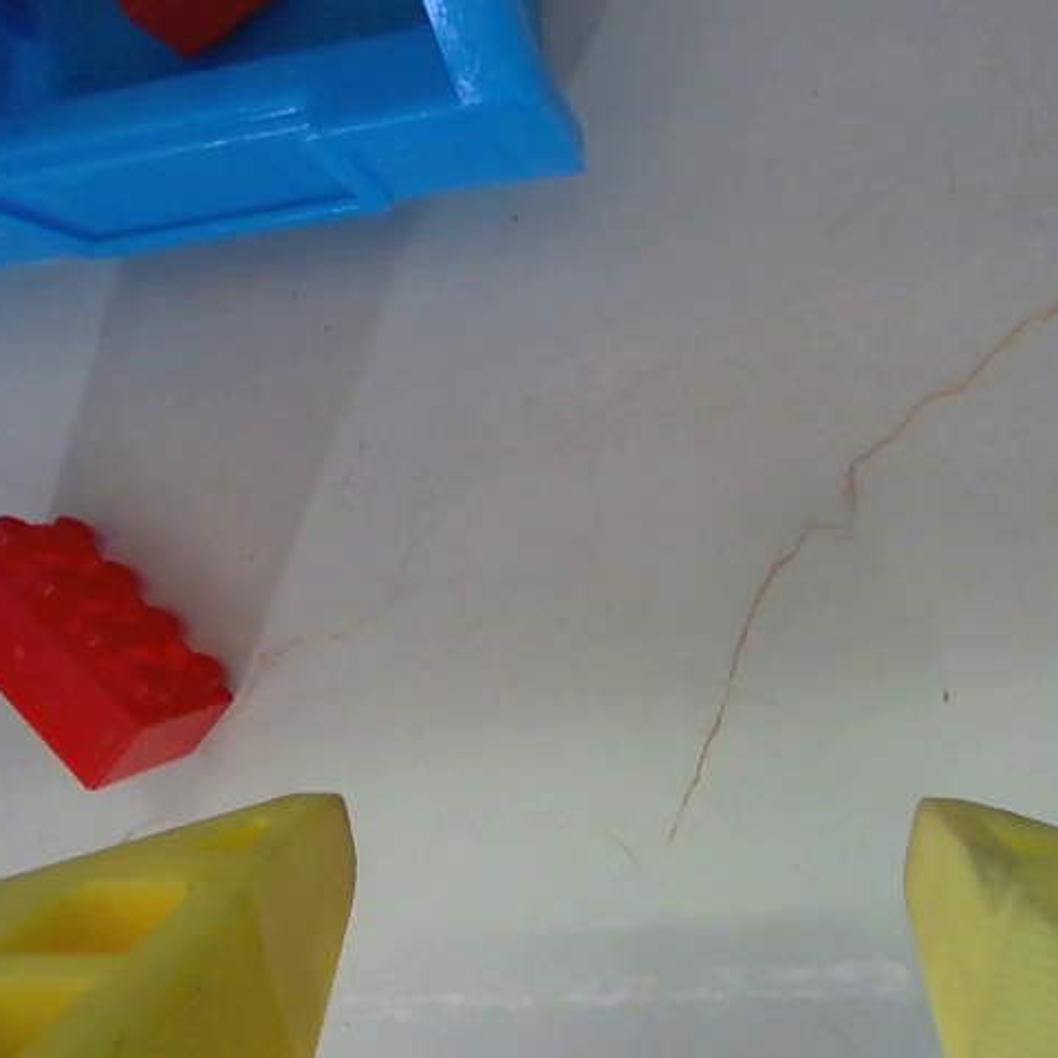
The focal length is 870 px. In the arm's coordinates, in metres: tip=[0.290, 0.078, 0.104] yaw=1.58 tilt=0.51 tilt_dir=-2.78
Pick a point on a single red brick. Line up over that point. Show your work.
Single red brick: at (73, 646)
Where the gripper would land: (712, 694)
Offset right in the image ≈ -0.135 m
Offset up in the image ≈ 0.009 m
Image right, in the arm's axes = (cos(yaw), sin(yaw)) = (cos(1.58), sin(1.58)) = (-0.009, 1.000)
Image up, in the arm's axes = (-sin(yaw), cos(yaw)) = (-1.000, -0.009)
Move = offset right * image right + offset up * image up = -0.135 * (-0.009, 1.000) + 0.009 * (-1.000, -0.009) = (-0.008, -0.135) m
Target = tip + move = (0.290, 0.078) + (-0.008, -0.135) = (0.282, -0.057) m
Length of the move = sqrt((-0.008)^2 + (-0.135)^2) = 0.135 m
Lined up to begin with (within 0.02 m)? 0.135 >= 0.02, so no
